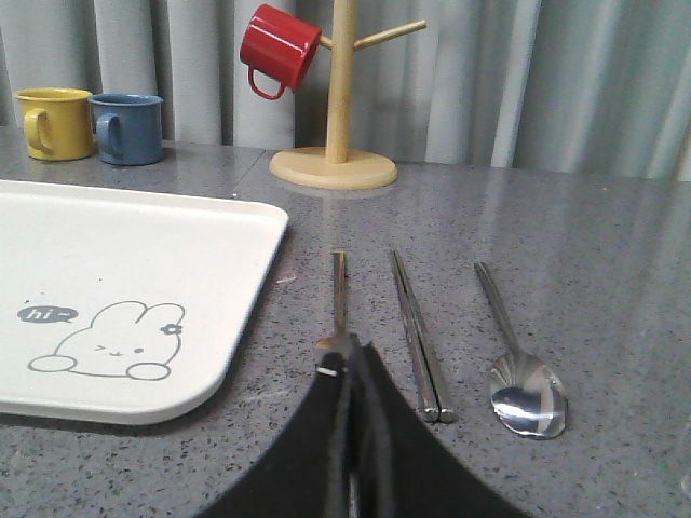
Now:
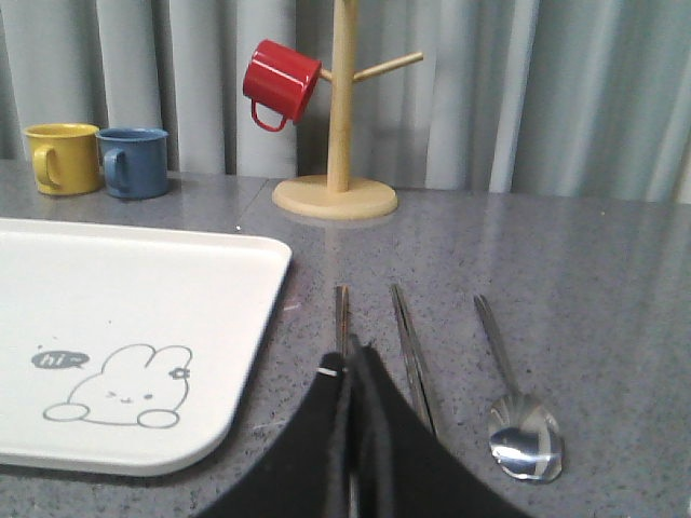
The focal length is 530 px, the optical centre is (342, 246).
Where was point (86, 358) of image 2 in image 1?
[75, 313]
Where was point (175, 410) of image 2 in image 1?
[166, 364]
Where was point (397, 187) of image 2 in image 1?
[397, 160]
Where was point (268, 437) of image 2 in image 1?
[262, 391]
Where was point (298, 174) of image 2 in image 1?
[296, 145]
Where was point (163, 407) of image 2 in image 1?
[154, 360]
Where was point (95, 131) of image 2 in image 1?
[88, 95]
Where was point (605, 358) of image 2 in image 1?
[608, 324]
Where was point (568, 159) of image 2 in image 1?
[570, 135]
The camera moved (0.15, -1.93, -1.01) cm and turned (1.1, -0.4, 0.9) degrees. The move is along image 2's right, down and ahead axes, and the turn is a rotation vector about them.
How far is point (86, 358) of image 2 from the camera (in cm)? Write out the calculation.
Same point in image 1: (75, 313)
Lens distortion: small
With the camera's turn undone = (75, 313) rotated by (-1.1, 0.4, -0.9) degrees = (80, 327)
Shift in y = 327 − 358 = -31 px
Pixels from centre = 327 − 246 = 81 px
Depth = (focal length × move down − pixels from centre × move ahead) / shift = (530 × (-1.93) − 81 × (-1.01)) / (-31) = (-1022.9 − (-81.81)) / (-31) = -941.09 / (-31) = 30.4 cm
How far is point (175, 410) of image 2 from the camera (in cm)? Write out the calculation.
Same point in image 1: (166, 364)
Lens distortion: small
With the camera's turn undone = (166, 364) rotated by (-1.1, 0.4, -0.9) degrees = (171, 377)
Shift in y = 377 − 410 = -33 px
Pixels from centre = 377 − 246 = 131 px
Depth = (focal length × move down − pixels from centre × move ahead) / shift = (530 × (-1.93) − 131 × (-1.01)) / (-33) = (-1022.9 − (-132.31)) / (-33) = -890.59 / (-33) = 27.0 cm
